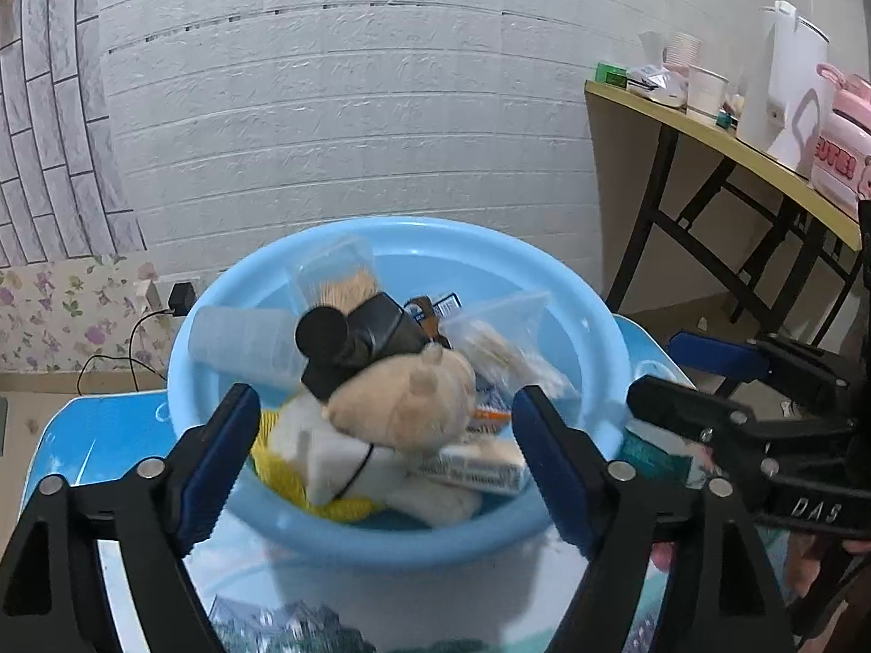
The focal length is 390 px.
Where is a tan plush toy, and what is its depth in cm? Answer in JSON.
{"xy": [404, 402], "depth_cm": 15.0}
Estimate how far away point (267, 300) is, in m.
0.261
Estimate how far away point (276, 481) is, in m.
0.154
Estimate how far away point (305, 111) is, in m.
0.585
